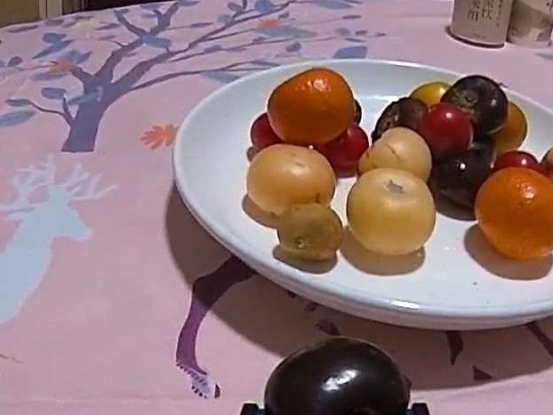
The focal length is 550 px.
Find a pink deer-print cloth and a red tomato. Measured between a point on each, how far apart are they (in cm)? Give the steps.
Pink deer-print cloth: pixel (46, 340), depth ≈ 21.3 cm
Red tomato: pixel (446, 127), depth ≈ 27.7 cm
Offset in the image plane ≈ 21.3 cm
Depth offset = 27.7 - 21.3 = 6.4 cm
Total distance = √(offset in the image plane² + depth offset²) = √(21.3² + 6.4²) = 22.2 cm
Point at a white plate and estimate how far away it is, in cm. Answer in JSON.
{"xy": [441, 288], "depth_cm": 24.5}
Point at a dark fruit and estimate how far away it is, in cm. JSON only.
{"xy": [338, 397], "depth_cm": 11.4}
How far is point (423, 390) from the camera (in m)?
0.213
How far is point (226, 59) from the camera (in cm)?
46.7
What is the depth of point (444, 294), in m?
0.242
